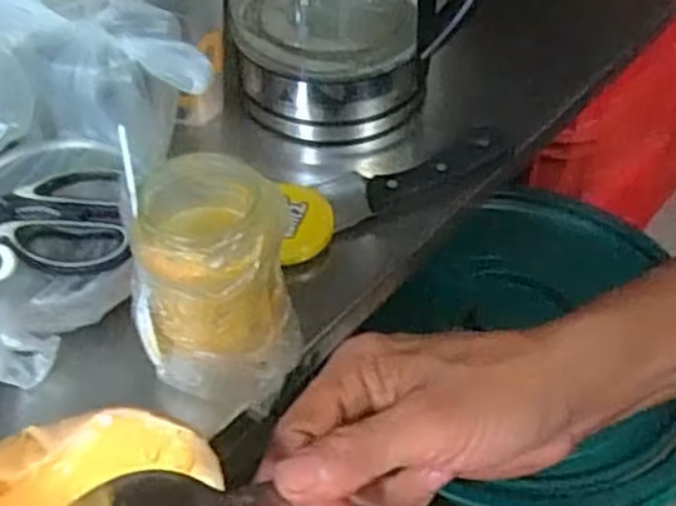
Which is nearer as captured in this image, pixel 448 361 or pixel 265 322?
pixel 448 361

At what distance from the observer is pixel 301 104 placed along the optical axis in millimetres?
646

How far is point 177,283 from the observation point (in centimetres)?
43.8

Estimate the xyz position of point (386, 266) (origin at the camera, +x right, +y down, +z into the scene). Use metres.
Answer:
(0.035, 0.009, 0.599)

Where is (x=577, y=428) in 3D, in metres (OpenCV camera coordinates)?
(0.094, 0.069, 0.330)

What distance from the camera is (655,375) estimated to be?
33.2cm

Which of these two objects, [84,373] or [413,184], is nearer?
[84,373]

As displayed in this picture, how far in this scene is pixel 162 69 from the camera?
529 mm

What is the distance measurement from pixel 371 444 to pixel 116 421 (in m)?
0.101

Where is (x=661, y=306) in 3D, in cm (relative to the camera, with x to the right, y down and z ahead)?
(12.5, 2.1, 33.0)

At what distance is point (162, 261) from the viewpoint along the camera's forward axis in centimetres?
42.7

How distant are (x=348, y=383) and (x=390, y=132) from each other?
372 millimetres

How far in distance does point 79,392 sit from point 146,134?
0.177 m

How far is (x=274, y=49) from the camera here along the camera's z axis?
0.630 m

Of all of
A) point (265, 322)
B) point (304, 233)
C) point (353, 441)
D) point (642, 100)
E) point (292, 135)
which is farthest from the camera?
point (642, 100)

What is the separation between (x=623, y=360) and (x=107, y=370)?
34.2 centimetres

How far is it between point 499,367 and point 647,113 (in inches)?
51.44

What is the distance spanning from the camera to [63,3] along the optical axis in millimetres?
569

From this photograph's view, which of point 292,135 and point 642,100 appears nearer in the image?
point 292,135

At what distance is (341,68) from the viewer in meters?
0.628

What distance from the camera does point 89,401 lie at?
0.544 metres

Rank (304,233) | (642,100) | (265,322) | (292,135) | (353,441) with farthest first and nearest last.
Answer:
(642,100) > (292,135) > (304,233) > (265,322) > (353,441)

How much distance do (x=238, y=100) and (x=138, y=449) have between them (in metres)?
0.405
